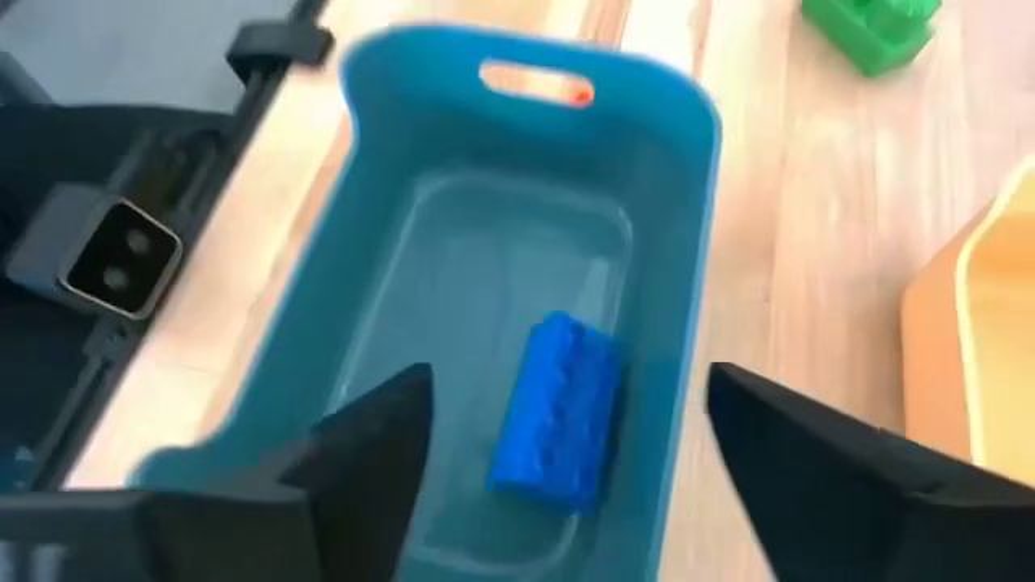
### A scanner reads this picture one horizontal line at a time, beginning with the bottom line. Which of the small blue studded plastic brick at 552,447 or the green block at 878,29 does it reach first?
The small blue studded plastic brick

### To make the small blue studded plastic brick at 552,447's bounding box enclose the green block at 878,29 as well, do you extend it on the left or right side?
Right

### Suppose the small blue studded plastic brick at 552,447 is pushed on its left side, camera view. Does it slide toward the green block at 878,29?
Yes

### If pixel rows were numbered from the bottom of the photo upward, which of the small blue studded plastic brick at 552,447 or the green block at 878,29 would sit on a lower-numbered row?
The small blue studded plastic brick

